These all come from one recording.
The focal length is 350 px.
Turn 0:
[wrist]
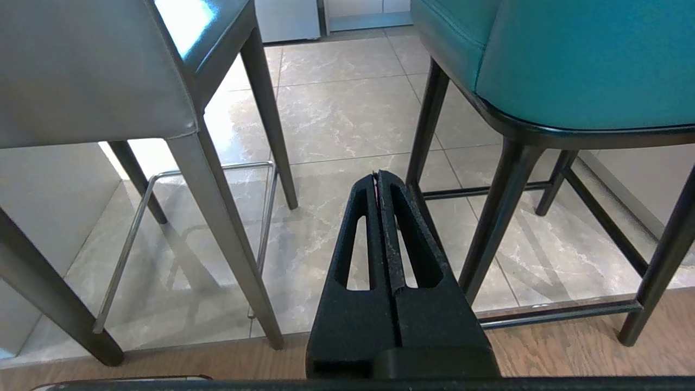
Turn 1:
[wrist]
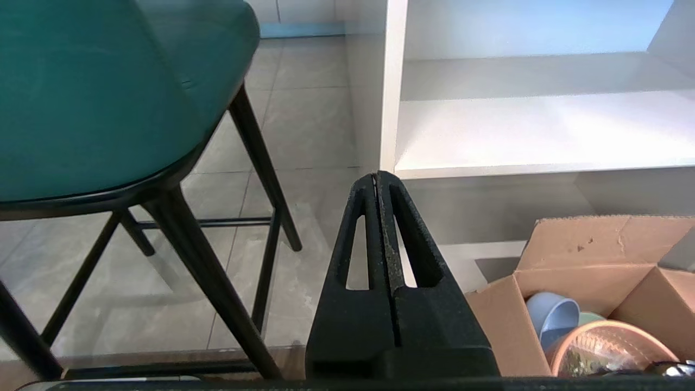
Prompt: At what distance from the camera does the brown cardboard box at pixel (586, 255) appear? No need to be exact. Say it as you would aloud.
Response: five hundred sixty-seven millimetres

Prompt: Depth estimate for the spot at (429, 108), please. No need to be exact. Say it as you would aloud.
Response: five hundred thirty-one millimetres

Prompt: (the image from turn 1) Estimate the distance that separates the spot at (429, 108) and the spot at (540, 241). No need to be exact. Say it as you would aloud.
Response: two hundred sixty-nine millimetres

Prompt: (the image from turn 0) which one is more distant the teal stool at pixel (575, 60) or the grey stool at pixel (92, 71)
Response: the grey stool

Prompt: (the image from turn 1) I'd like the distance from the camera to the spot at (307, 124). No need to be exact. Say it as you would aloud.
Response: one thousand three hundred fifty-three millimetres

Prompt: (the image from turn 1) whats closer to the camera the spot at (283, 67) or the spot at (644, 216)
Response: the spot at (644, 216)

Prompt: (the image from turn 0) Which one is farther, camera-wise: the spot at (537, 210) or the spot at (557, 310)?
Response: the spot at (537, 210)

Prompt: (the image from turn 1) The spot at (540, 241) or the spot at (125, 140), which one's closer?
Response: the spot at (125, 140)

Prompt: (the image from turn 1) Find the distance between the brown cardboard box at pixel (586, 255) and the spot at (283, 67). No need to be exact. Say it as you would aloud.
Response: one thousand five hundred fifty-nine millimetres

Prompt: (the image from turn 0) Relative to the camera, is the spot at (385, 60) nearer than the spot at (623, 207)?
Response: no

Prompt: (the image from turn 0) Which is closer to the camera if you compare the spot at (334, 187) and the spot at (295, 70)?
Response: the spot at (334, 187)

